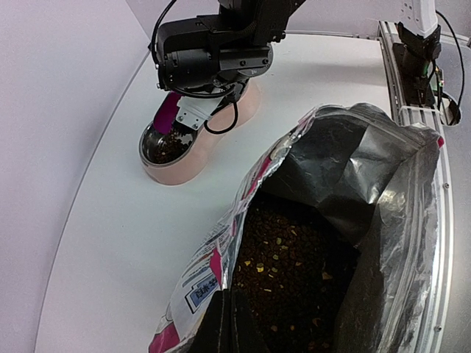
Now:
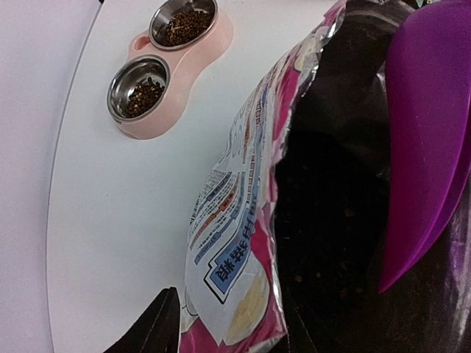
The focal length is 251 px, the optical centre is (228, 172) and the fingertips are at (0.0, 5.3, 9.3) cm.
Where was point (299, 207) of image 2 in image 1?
[283, 265]
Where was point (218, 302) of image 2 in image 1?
[190, 312]
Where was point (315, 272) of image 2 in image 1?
[289, 325]
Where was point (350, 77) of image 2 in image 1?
[331, 160]
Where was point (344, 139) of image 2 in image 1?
[325, 211]
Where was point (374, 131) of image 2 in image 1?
[350, 207]
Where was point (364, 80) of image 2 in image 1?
[341, 163]
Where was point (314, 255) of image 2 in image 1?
[289, 309]
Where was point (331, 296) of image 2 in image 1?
[300, 347]
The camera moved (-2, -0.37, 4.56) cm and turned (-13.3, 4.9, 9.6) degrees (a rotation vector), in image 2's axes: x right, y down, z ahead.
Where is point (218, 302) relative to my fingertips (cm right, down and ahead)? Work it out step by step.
In image 1: (190, 312)
Lens distortion: too large to triangulate
Depth ~ 9.1 cm
Right of the camera ~ -0.4 cm
Down from the camera ~ 5.2 cm
Offset = (right, down, depth) - fingertips = (-0.4, 5.2, 9.1) - (0.0, 5.3, 9.3) = (-0.4, -0.1, -0.2) cm
Is that point where the fingertips would close? yes
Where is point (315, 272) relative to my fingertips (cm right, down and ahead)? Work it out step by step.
In image 1: (289, 325)
Lens distortion: too large to triangulate
Depth ~ 24.0 cm
Right of the camera ~ 9.1 cm
Down from the camera ~ 10.6 cm
Offset = (right, down, depth) - fingertips = (9.1, 10.6, 24.0) - (0.0, 5.3, 9.3) = (9.1, 5.3, 14.7) cm
Is that point where the fingertips would close? no
